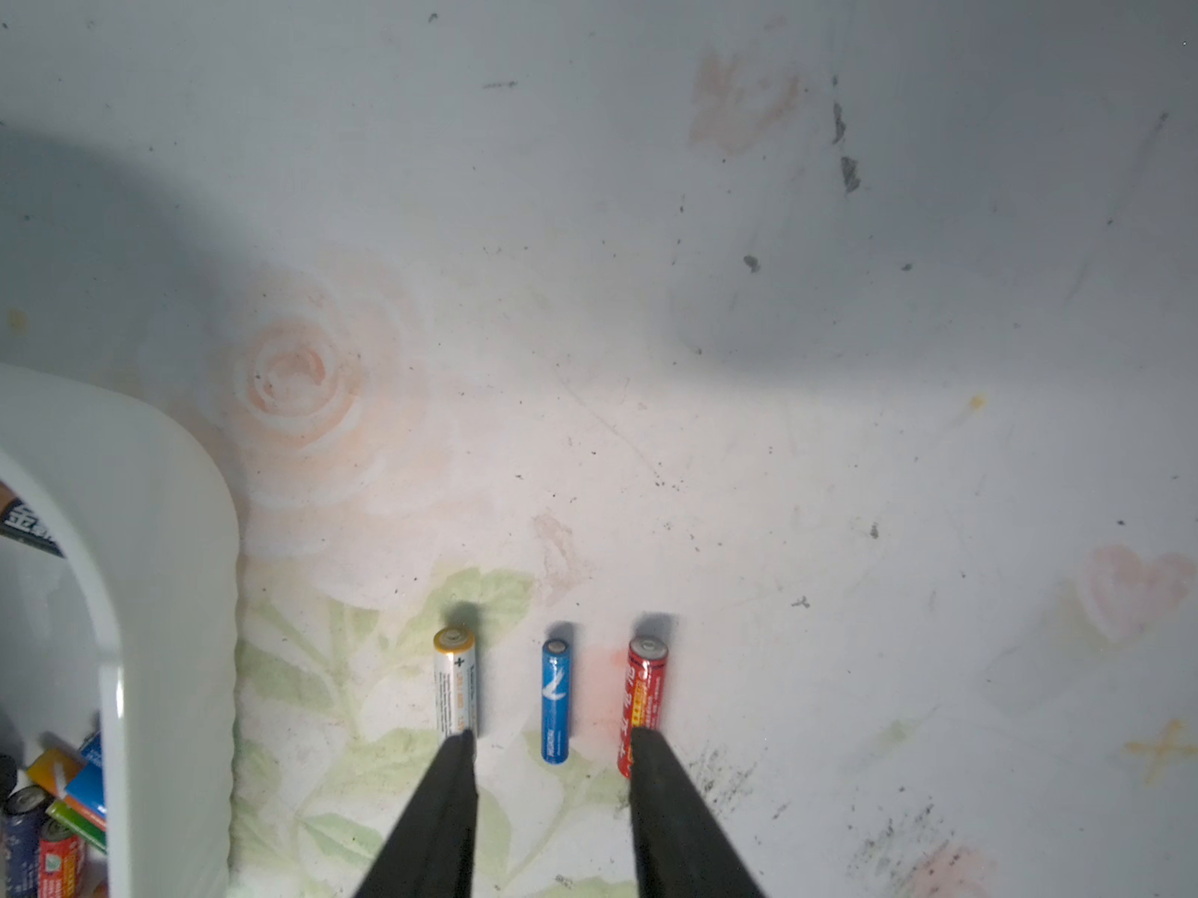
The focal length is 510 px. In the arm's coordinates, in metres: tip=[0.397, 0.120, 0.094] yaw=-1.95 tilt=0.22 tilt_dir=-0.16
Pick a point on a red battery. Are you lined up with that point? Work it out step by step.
Red battery: pixel (645, 649)
Going straight down, the gripper lands at: (551, 556)
Offset right in the image ≈ 0.034 m
Offset up in the image ≈ -0.028 m
Image right, in the arm's axes = (cos(yaw), sin(yaw)) = (cos(-1.95), sin(-1.95)) = (-0.370, -0.929)
Image up, in the arm's axes = (-sin(yaw), cos(yaw)) = (0.929, -0.370)
Move = offset right × image right + offset up × image up = 0.034 × (-0.370, -0.929) + (-0.028) × (0.929, -0.370) = (-0.039, -0.021) m
Target = tip + move = (0.397, 0.120) + (-0.039, -0.021) = (0.358, 0.099) m
Distance to move = √((-0.039)² + (-0.021)²) = 0.044 m
Lined up (within 0.02 m)? 0.044 ≥ 0.02, so no
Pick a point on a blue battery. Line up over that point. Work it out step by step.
Blue battery: pixel (555, 649)
Going straight down, the gripper lands at: (551, 556)
Offset right in the image ≈ 0.002 m
Offset up in the image ≈ -0.030 m
Image right, in the arm's axes = (cos(yaw), sin(yaw)) = (cos(-1.95), sin(-1.95)) = (-0.370, -0.929)
Image up, in the arm's axes = (-sin(yaw), cos(yaw)) = (0.929, -0.370)
Move = offset right × image right + offset up × image up = 0.002 × (-0.370, -0.929) + (-0.030) × (0.929, -0.370) = (-0.029, 0.009) m
Target = tip + move = (0.397, 0.120) + (-0.029, 0.009) = (0.368, 0.129) m
Distance to move = √((-0.029)² + 0.009²) = 0.030 m
Lined up to begin with (within 0.02 m)? 0.030 ≥ 0.02, so no
